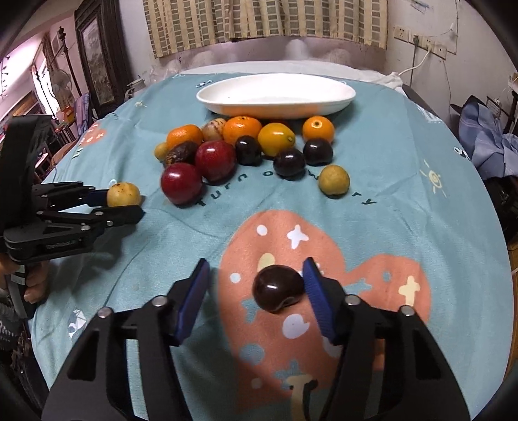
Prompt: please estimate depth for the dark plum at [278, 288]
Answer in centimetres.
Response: 10.5 centimetres

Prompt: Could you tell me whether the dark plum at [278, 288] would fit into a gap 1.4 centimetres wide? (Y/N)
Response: N

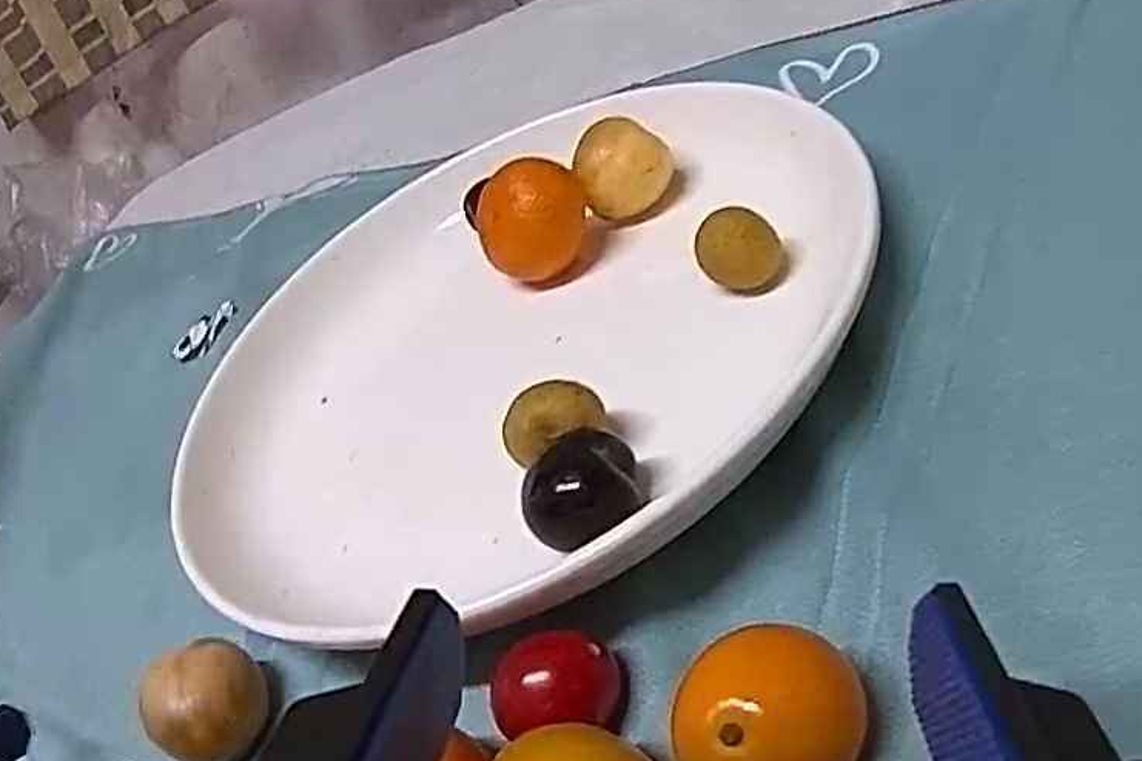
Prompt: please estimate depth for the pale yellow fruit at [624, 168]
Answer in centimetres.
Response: 34.3 centimetres

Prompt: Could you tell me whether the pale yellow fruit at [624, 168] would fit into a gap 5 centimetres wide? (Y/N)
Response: Y

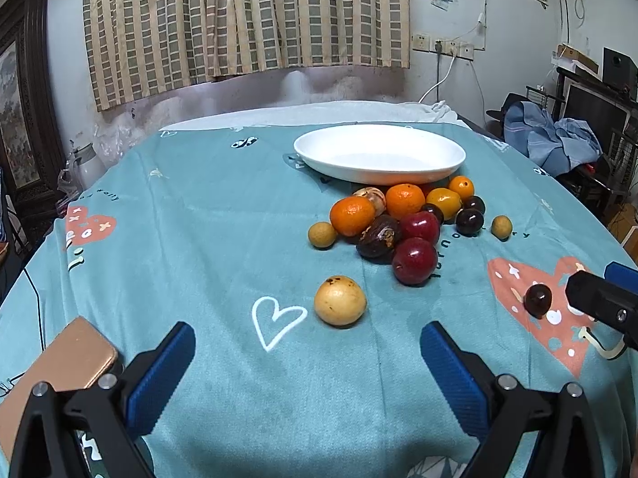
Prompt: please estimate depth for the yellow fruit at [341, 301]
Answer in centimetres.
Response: 18.5 centimetres

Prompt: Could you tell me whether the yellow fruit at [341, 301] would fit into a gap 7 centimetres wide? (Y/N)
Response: Y

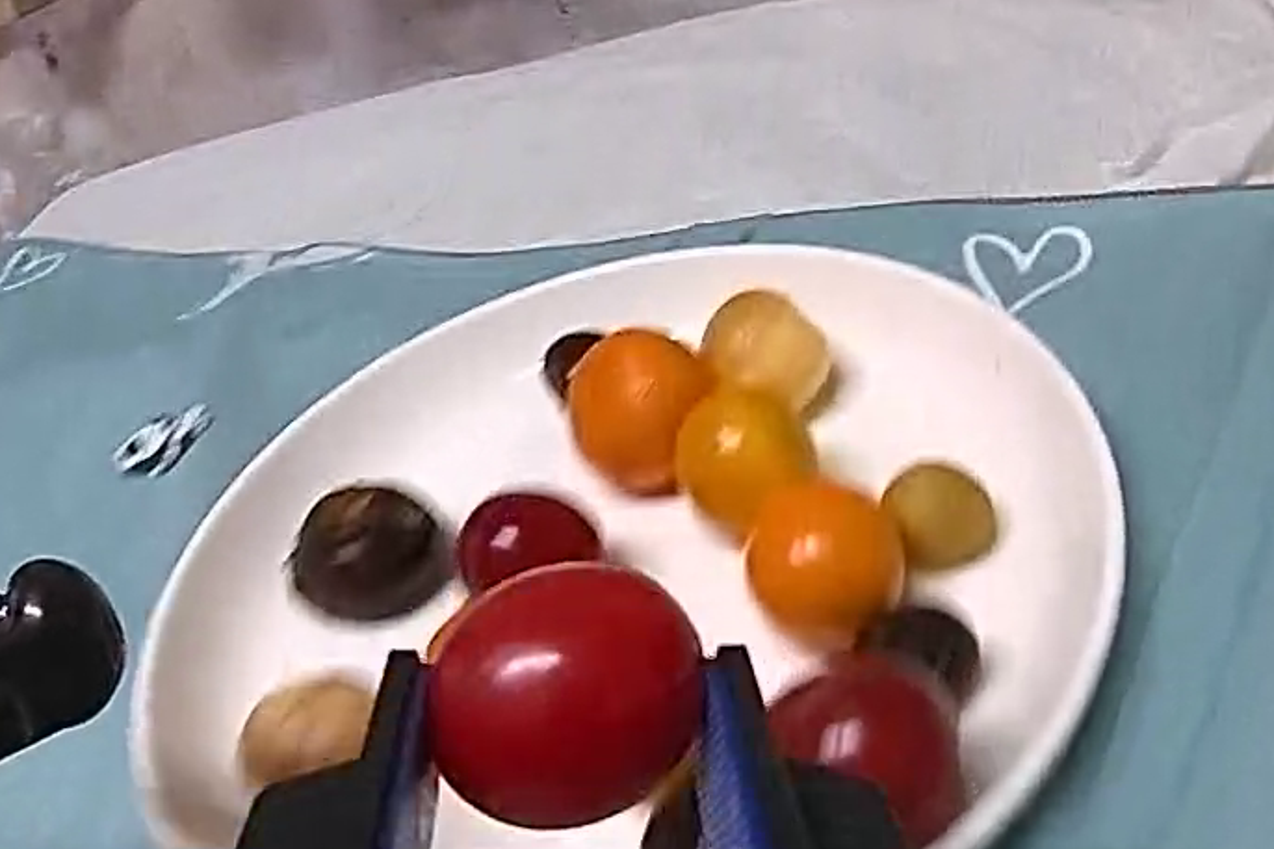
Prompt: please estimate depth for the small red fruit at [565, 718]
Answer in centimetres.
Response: 11.0 centimetres

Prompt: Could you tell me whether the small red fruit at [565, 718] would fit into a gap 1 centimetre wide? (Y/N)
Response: N

